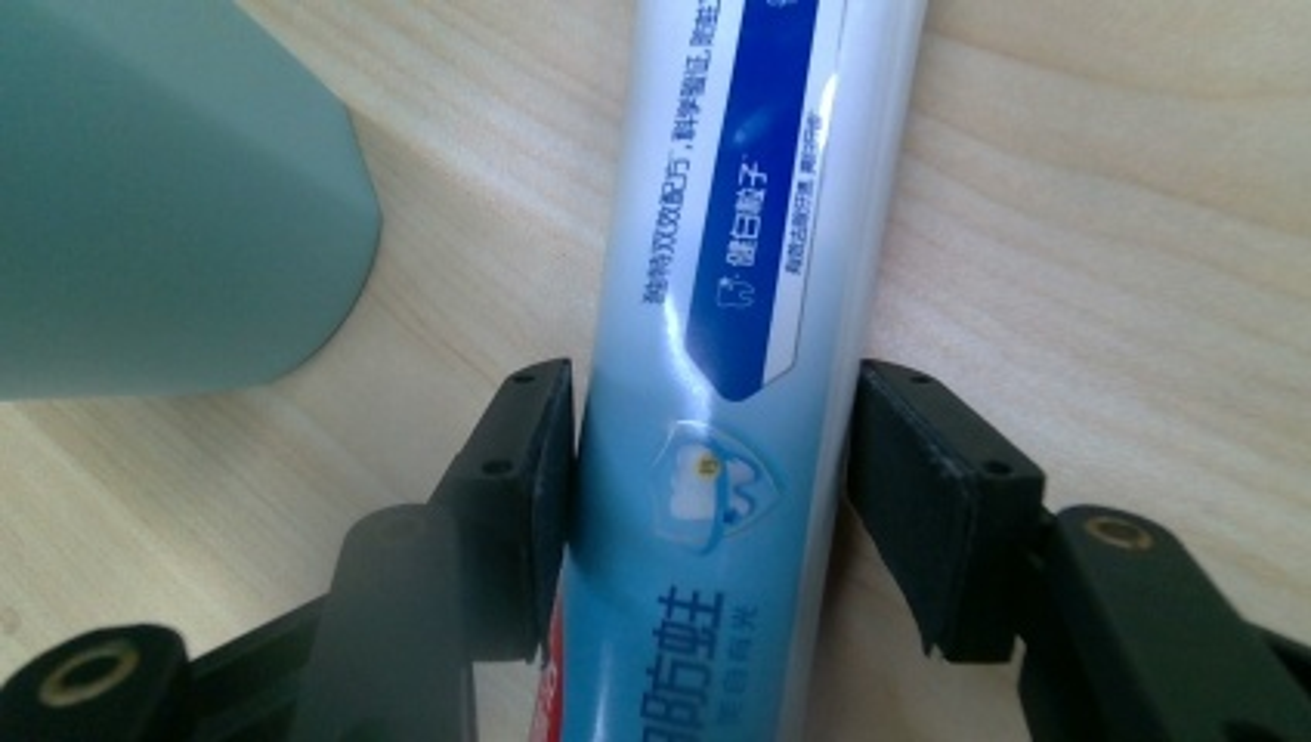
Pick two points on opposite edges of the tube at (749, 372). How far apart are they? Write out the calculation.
Physical size ≈ 3.2 cm
Edge pixels: (594, 350), (851, 387)
Size in pixels = sqrt((851 - 594)^2 + (387 - 350)^2) = 260 px
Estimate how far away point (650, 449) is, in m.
0.077
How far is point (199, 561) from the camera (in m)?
0.140
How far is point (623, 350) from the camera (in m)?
0.080
